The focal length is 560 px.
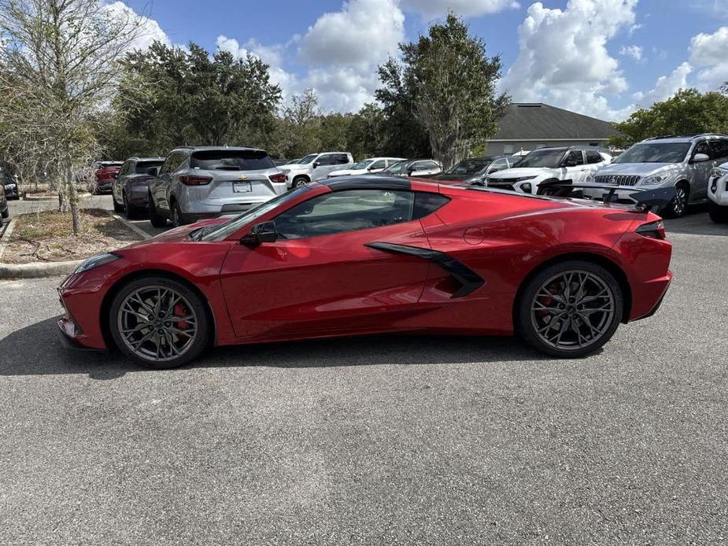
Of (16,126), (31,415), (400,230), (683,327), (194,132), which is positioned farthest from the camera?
(194,132)

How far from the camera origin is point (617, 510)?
244cm

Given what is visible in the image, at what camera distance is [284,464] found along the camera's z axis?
2850 mm

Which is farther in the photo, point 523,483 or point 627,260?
point 627,260

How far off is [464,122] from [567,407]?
24.3 m

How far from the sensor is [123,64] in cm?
1002

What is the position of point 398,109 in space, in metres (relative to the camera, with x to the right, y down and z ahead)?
(2.30, -10.85, 37.19)

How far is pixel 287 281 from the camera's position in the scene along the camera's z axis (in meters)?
4.02

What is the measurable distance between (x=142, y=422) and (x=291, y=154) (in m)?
51.0

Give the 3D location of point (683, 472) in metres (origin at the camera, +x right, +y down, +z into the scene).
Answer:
(1.54, 0.96, 2.70)

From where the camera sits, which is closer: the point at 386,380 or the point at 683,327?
the point at 386,380

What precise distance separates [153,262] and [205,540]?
225cm

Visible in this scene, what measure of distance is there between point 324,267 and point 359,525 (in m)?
1.99

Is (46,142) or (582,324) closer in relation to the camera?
(582,324)

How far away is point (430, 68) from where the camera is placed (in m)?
25.2

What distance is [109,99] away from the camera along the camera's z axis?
9898 millimetres

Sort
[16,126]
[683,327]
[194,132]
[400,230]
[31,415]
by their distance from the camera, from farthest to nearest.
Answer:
[194,132]
[16,126]
[683,327]
[400,230]
[31,415]

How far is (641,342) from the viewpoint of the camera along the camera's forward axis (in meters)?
4.51

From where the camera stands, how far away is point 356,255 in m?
4.02

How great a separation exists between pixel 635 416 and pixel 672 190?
10.8m

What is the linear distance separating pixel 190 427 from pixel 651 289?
341cm

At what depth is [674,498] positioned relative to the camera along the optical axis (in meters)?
2.51

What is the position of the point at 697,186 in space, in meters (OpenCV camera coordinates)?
(7.74, -2.02, 12.98)
